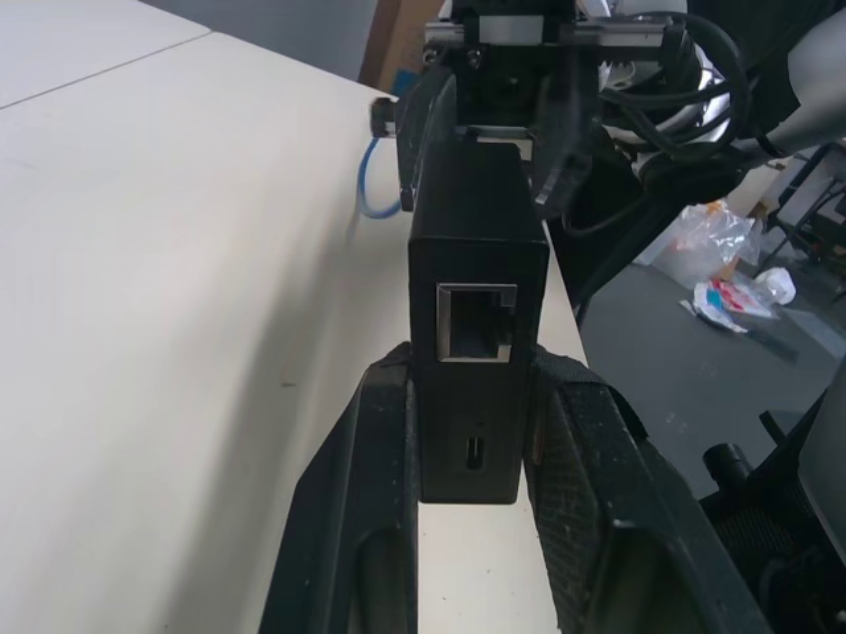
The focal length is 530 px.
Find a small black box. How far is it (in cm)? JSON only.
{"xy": [477, 243], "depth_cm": 7.6}
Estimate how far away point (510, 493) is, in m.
0.094
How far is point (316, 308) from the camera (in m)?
0.262
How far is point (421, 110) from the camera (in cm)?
16.0
